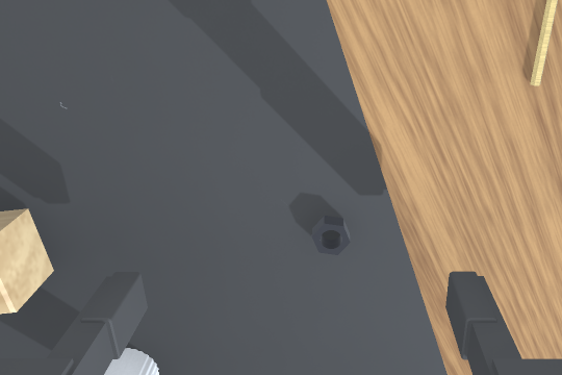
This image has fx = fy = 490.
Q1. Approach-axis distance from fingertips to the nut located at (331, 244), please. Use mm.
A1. 20 mm

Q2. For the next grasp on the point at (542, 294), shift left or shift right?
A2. right

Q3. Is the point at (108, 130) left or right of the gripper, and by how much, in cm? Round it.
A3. 7 cm to the left

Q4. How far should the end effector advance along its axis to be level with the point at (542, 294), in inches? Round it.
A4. 1 in

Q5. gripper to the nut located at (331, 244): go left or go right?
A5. right

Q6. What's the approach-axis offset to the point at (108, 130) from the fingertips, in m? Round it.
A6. 0.02 m

